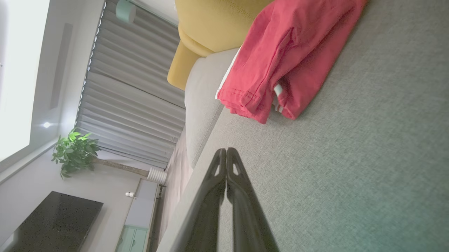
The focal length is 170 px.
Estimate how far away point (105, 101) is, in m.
3.495
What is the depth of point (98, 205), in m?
2.610
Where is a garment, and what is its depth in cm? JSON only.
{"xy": [284, 55], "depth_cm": 17.3}
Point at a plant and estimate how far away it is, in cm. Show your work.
Pixel: (73, 150)
Opposite edges: (67, 177), (82, 134)
Size in the image = √((82 - 67)² + (177 - 134)²) = 46 px
Actual size ≈ 79.8 cm
Depth = focal length · actual size / size in the image = 170 · 79.8 / 46 = 294.9 cm
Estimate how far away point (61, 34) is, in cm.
244.2
